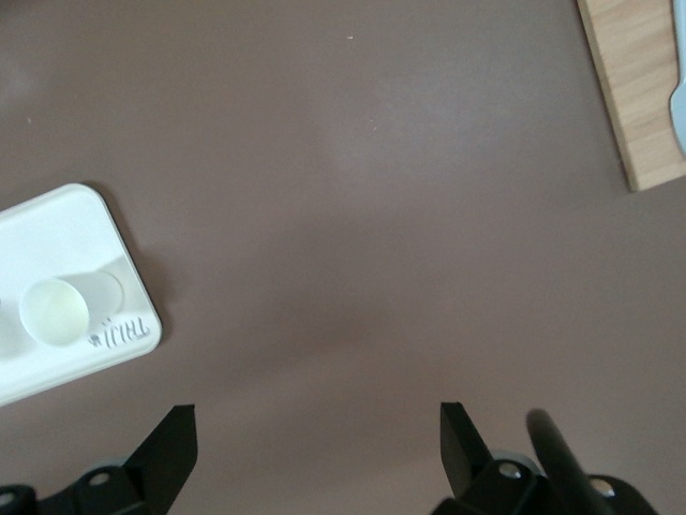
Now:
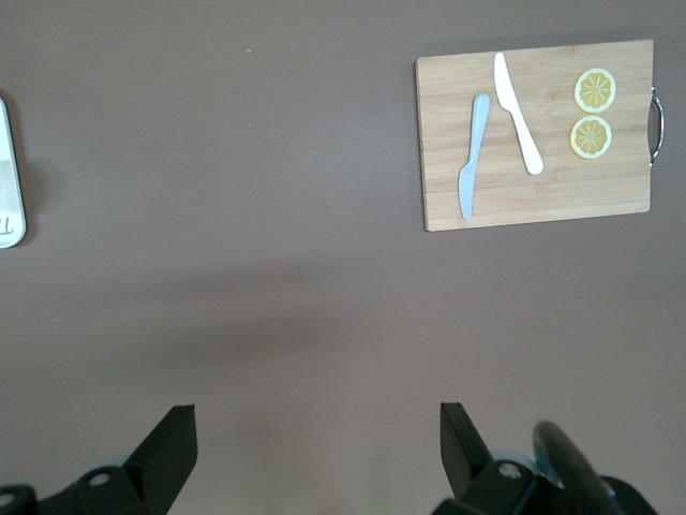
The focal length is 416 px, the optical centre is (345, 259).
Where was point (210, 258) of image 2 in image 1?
[370, 300]
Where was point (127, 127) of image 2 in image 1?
[234, 178]
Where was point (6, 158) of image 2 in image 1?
[120, 254]
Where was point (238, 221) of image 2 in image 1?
[392, 248]
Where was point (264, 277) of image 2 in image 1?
[439, 305]
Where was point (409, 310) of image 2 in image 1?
[632, 296]
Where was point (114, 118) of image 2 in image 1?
[217, 172]
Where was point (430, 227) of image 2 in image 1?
[641, 186]
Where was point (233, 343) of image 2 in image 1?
[421, 390]
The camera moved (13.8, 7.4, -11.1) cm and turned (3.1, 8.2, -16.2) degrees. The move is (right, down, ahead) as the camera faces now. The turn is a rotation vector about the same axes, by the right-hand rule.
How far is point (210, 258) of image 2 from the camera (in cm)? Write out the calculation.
In image 1: (370, 300)
Lens distortion: small
With the camera's turn undone = (370, 300) rotated by (-3.1, -8.2, 16.2) degrees = (295, 320)
Parallax in x = 295 - 210 = 85 px
Pixels from centre = 295 - 345 = -50 px
Depth = (focal length × move right - pixels from centre × move ahead) / parallax = (416 × 13.8 - (-50) × (-11.1)) / 85 = (5740.8 - 555) / 85 = 5185.8 / 85 = 61.0 cm
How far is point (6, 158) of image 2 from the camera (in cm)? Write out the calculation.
In image 1: (120, 254)
Lens distortion: small
With the camera's turn undone = (120, 254) rotated by (-3.1, -8.2, 16.2) degrees = (46, 200)
Parallax in y = 200 - 158 = 42 px
Pixels from centre = 200 - 259 = -59 px
Depth = (focal length × move down - pixels from centre × move ahead) / parallax = (416 × 7.4 - (-59) × (-11.1)) / 42 = (3078.4 - 654.9) / 42 = 2423.5 / 42 = 57.7 cm
